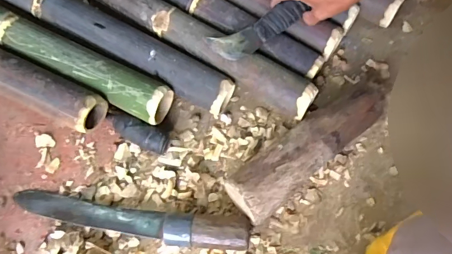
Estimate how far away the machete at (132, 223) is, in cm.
50.4
